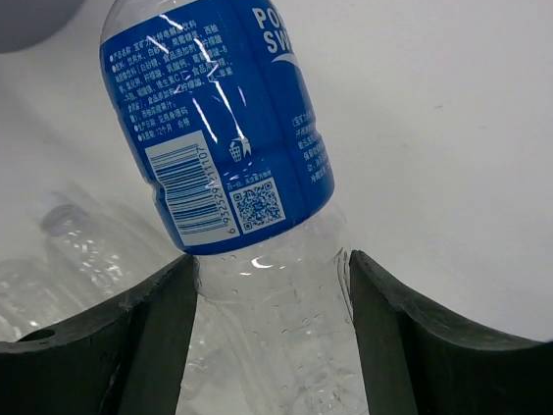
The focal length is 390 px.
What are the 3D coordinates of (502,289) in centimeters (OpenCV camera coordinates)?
(19.1, 7.0, 31.8)

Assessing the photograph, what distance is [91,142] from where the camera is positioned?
0.386 metres

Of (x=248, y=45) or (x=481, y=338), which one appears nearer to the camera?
(x=481, y=338)

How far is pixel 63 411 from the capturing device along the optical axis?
2.48 inches

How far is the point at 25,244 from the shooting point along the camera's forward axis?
368 mm

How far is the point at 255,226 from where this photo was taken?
0.119 metres

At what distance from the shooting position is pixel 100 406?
2.90 inches

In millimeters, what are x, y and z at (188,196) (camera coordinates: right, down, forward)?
(-26, -3, 118)

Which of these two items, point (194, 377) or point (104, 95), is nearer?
point (194, 377)

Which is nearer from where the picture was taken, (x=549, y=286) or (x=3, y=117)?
(x=549, y=286)

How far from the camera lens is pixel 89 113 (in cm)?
39.3

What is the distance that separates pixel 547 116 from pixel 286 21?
0.875ft

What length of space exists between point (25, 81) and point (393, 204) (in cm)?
39.3

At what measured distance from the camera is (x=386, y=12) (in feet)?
1.271

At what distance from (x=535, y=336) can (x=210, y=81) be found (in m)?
0.336

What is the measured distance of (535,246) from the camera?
0.323m

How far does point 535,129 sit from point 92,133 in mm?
422

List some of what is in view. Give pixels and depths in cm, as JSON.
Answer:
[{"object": "bottle", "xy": [229, 120], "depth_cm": 11.1}]
